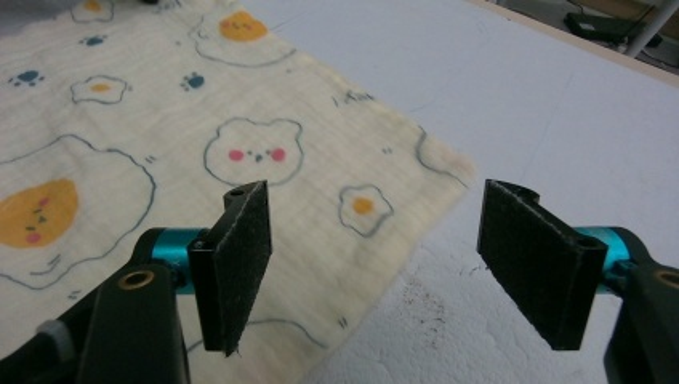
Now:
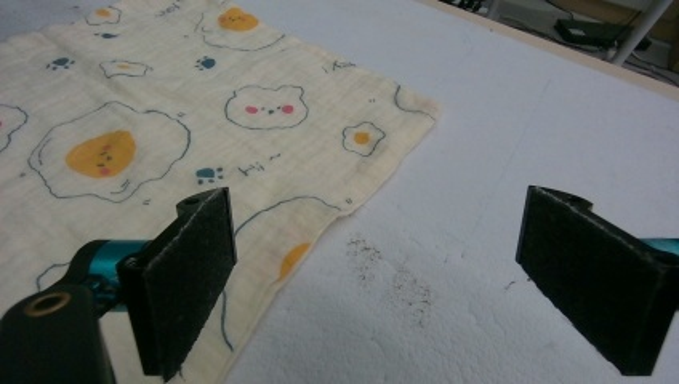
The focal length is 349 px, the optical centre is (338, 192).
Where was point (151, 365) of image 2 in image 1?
on the gripper
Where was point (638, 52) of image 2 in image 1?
[648, 48]
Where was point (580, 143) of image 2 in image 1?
[606, 144]
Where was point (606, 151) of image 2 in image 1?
[633, 153]
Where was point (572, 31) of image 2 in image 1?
[582, 25]
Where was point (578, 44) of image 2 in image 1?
[589, 39]
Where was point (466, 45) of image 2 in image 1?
[482, 35]
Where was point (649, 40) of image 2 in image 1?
[660, 37]
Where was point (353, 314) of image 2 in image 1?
[358, 332]
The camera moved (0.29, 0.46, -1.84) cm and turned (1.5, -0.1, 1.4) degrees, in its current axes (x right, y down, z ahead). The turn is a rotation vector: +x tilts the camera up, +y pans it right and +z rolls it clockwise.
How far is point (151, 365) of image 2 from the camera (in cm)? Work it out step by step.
Match in image 1: it moves with the camera, so can't triangulate
Estimated depth ≈ 6.5 cm
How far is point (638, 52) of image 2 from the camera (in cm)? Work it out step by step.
Match in image 1: (648, 48)
Lens distortion: small
With the camera's turn undone = (648, 48) rotated by (-1.5, 0.1, -1.4) degrees = (642, 51)
Disparity in x = 642 - 638 = 4 px, too small to triangulate
Estimated depth ≈ 174.7 cm
